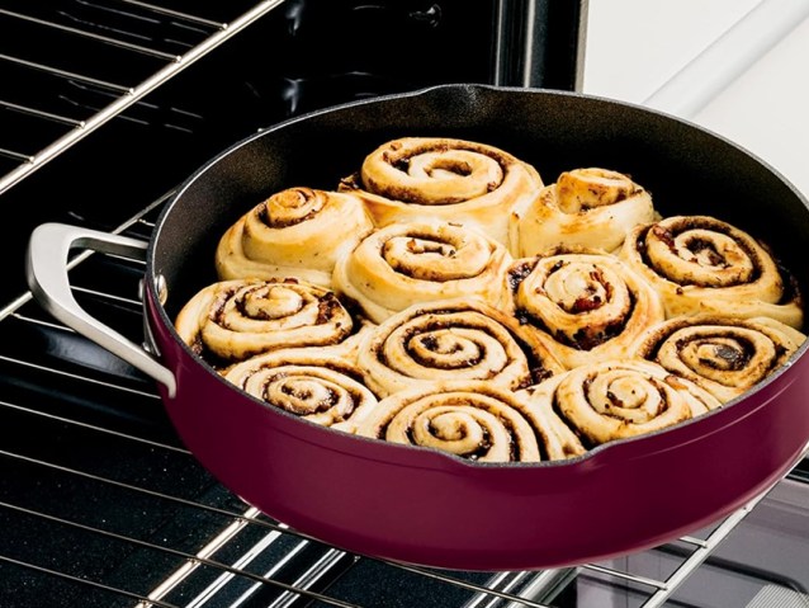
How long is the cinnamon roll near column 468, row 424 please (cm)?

10.5 cm

